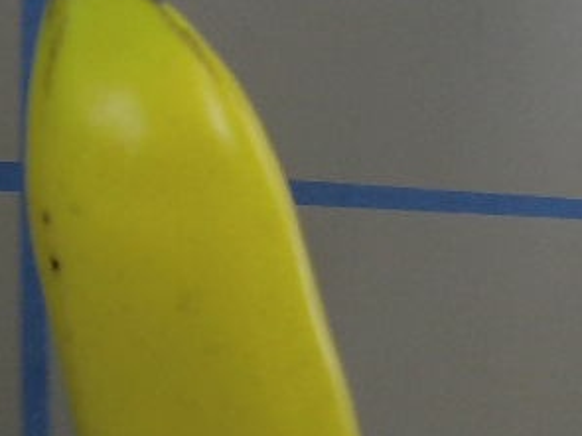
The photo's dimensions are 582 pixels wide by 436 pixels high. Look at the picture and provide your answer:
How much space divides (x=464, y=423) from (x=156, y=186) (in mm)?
318

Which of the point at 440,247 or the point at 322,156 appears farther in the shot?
the point at 440,247

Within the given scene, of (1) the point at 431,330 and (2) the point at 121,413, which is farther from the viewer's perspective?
(1) the point at 431,330

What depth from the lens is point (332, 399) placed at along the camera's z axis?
0.132 metres

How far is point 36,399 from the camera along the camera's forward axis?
11.76 inches

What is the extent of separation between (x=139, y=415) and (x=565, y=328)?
14.19 inches

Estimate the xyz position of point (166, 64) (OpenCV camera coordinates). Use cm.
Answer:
(-1.6, -2.0, 11.9)

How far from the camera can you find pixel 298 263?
13.2 cm

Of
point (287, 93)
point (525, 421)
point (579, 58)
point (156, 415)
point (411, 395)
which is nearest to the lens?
point (156, 415)

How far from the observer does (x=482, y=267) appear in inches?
16.54

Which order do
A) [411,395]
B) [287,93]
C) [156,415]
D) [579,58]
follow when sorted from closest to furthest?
[156,415], [287,93], [411,395], [579,58]

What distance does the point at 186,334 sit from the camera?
0.387ft

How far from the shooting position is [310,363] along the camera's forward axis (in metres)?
0.128

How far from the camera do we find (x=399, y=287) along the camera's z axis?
392mm

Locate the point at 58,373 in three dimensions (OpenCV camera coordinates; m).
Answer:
(-0.077, 0.052, 0.303)

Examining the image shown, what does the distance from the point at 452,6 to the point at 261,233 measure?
322mm

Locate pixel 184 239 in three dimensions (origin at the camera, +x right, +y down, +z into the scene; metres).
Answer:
(-0.014, 0.003, 0.117)

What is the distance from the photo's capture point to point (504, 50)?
437 mm

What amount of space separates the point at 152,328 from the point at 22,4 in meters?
0.217

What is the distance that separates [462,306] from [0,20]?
230 millimetres

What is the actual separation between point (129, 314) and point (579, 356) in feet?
1.218

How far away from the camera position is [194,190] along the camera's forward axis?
0.386 feet

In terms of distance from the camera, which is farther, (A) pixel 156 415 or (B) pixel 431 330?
(B) pixel 431 330
